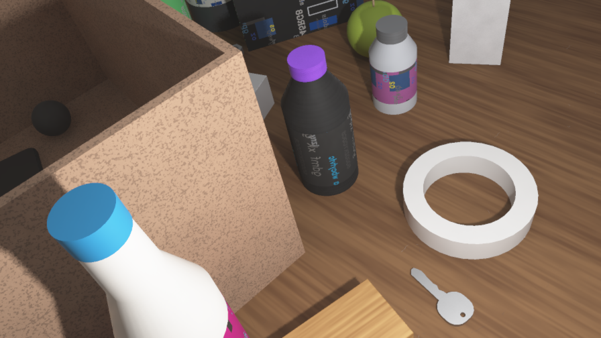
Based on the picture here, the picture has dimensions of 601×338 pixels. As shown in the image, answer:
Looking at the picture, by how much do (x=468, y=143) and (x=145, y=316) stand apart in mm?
333

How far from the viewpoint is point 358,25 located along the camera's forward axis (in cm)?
56.9

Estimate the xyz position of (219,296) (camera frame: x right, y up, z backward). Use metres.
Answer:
(-0.046, -0.073, -0.287)

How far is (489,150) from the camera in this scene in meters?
0.458

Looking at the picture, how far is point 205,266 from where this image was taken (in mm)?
365

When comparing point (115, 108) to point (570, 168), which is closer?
point (570, 168)

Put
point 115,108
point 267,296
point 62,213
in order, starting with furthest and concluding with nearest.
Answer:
1. point 115,108
2. point 267,296
3. point 62,213

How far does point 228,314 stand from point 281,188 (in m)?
0.110

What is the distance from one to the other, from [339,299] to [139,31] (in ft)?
0.860

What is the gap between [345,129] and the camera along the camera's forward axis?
434mm

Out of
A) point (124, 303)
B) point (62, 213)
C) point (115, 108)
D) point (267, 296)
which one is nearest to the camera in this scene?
point (62, 213)

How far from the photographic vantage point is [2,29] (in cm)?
55.9

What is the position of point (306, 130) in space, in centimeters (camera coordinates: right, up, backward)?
(0.5, 3.2, -42.0)

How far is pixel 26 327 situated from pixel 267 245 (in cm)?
17.8

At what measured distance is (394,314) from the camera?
0.367 m

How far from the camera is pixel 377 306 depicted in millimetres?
374

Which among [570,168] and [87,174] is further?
[570,168]

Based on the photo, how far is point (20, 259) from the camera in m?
0.259

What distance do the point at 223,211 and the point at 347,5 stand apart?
400 mm

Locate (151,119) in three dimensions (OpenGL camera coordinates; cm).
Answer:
(-7.9, 2.7, -26.9)

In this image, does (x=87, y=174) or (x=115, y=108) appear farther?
(x=115, y=108)

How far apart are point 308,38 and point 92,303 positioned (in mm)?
452

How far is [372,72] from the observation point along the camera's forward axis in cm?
51.5
